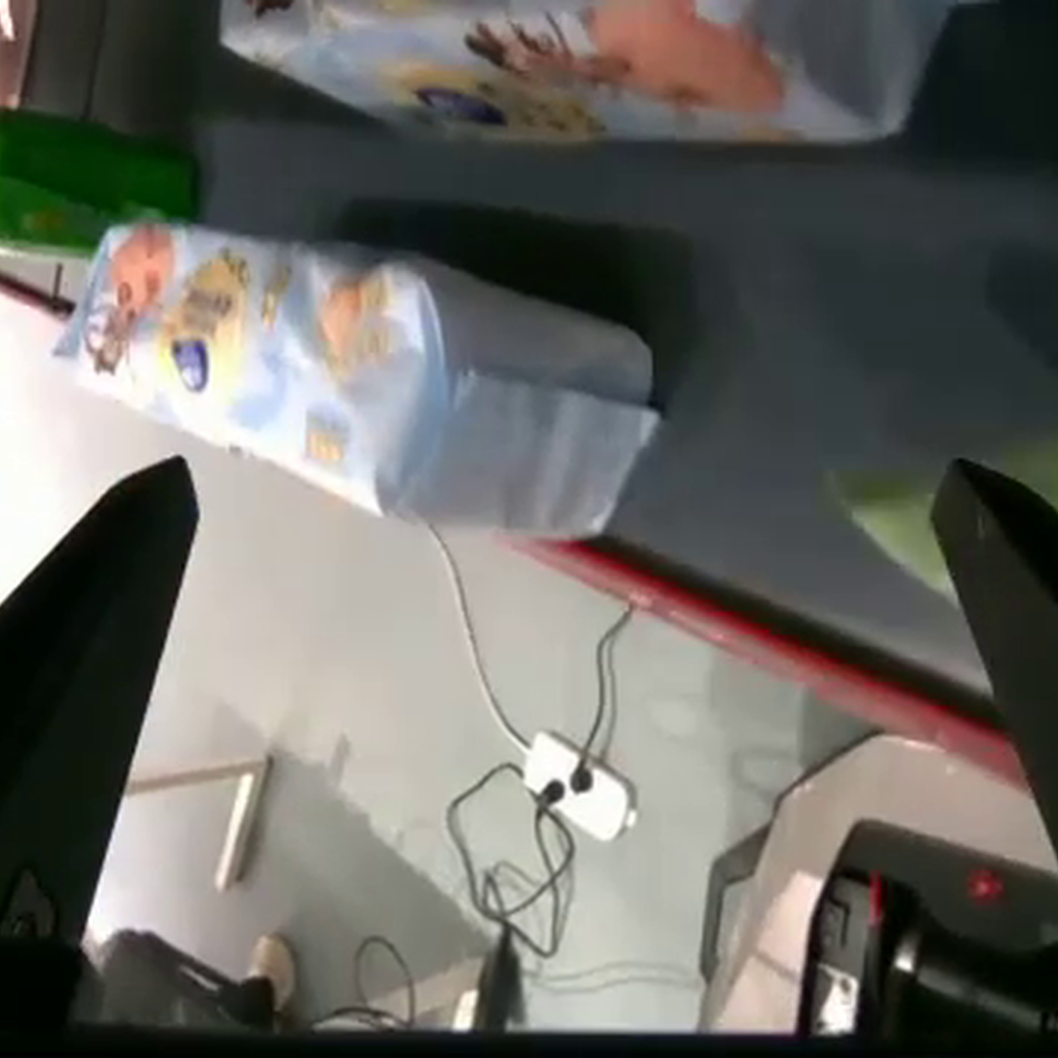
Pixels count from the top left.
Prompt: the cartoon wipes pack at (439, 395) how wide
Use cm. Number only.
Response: 6.9

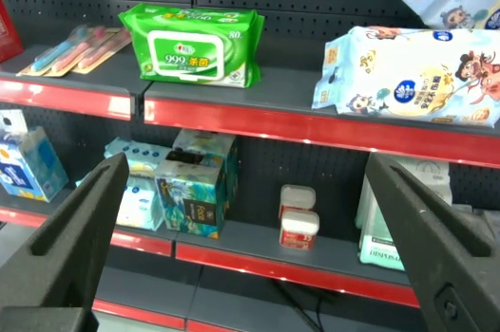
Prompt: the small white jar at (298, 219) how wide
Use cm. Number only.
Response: 7.7

